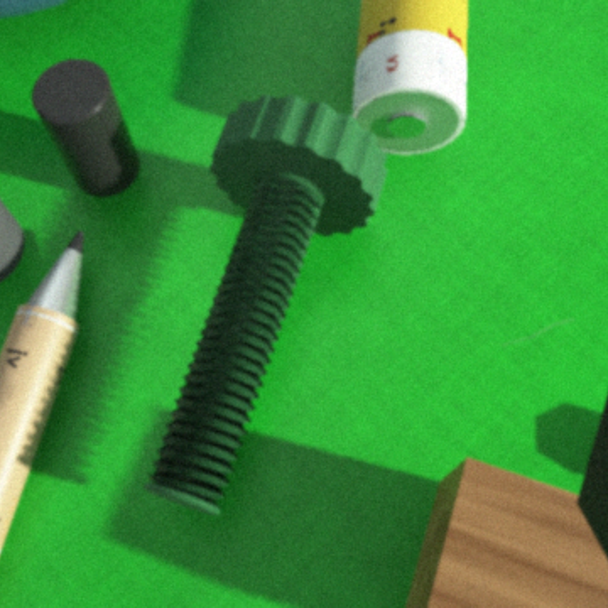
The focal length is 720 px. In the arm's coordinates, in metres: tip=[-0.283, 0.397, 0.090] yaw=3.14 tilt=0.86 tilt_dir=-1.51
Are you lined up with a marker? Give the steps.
Marker: pixel (0, 445)
Where the gripper would land, going straight down: (276, 503)
Offset right in the picture ≈ -0.072 m
Offset up in the picture ≈ 0.012 m
Picture right, in the arm's axes = (cos(yaw), sin(yaw)) = (cos(3.14), sin(3.14)) = (-1.000, 0.002)
Picture up, in the arm's axes = (-sin(yaw), cos(yaw)) = (-0.002, -1.000)
Move = offset right × picture right + offset up × picture up = -0.072 × (-1.000, 0.002) + 0.012 × (-0.002, -1.000) = (0.072, -0.012) m
New position = tip + move = (-0.283, 0.397) + (0.072, -0.012) = (-0.211, 0.385) m
Length of the move = √(0.072² + (-0.012)²) = 0.073 m
Lined up (within 0.02 m)? 0.073 ≥ 0.02, so no
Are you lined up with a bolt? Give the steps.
Bolt: pixel (260, 272)
Where the gripper would land, going straight down: (276, 503)
Offset right in the picture ≈ -0.003 m
Offset up in the picture ≈ 0.053 m
Picture right, in the arm's axes = (cos(yaw), sin(yaw)) = (cos(3.14), sin(3.14)) = (-1.000, 0.002)
Picture up, in the arm's axes = (-sin(yaw), cos(yaw)) = (-0.002, -1.000)
Move = offset right × picture right + offset up × picture up = -0.003 × (-1.000, 0.002) + 0.053 × (-0.002, -1.000) = (0.003, -0.053) m
New position = tip + move = (-0.283, 0.397) + (0.003, -0.053) = (-0.280, 0.344) m
Length of the move = √(0.003² + (-0.053)²) = 0.053 m
Lined up (within 0.02 m)? 0.053 ≥ 0.02, so no
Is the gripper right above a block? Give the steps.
Block: pixel (509, 546)
Where the gripper would land, going straight down: (276, 503)
Offset right in the picture ≈ 0.050 m
Offset up in the picture ≈ -0.012 m
Picture right, in the arm's axes = (cos(yaw), sin(yaw)) = (cos(3.14), sin(3.14)) = (-1.000, 0.002)
Picture up, in the arm's axes = (-sin(yaw), cos(yaw)) = (-0.002, -1.000)
Move = offset right × picture right + offset up × picture up = 0.050 × (-1.000, 0.002) + (-0.012) × (-0.002, -1.000) = (-0.050, 0.012) m
New position = tip + move = (-0.283, 0.397) + (-0.050, 0.012) = (-0.333, 0.409) m
Length of the move = √((-0.050)² + 0.012²) = 0.051 m
Lined up (within 0.02 m)? 0.051 ≥ 0.02, so no
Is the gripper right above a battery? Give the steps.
Battery: pixel (411, 73)
Where the gripper would land, going straight down: (276, 503)
Offset right in the picture ≈ 0.038 m
Offset up in the picture ≈ 0.113 m
Picture right, in the arm's axes = (cos(yaw), sin(yaw)) = (cos(3.14), sin(3.14)) = (-1.000, 0.002)
Picture up, in the arm's axes = (-sin(yaw), cos(yaw)) = (-0.002, -1.000)
Move = offset right × picture right + offset up × picture up = 0.038 × (-1.000, 0.002) + 0.113 × (-0.002, -1.000) = (-0.038, -0.113) m
New position = tip + move = (-0.283, 0.397) + (-0.038, -0.113) = (-0.321, 0.284) m
Length of the move = √((-0.038)² + (-0.113)²) = 0.119 m
Lined up (within 0.02 m)? 0.119 ≥ 0.02, so no
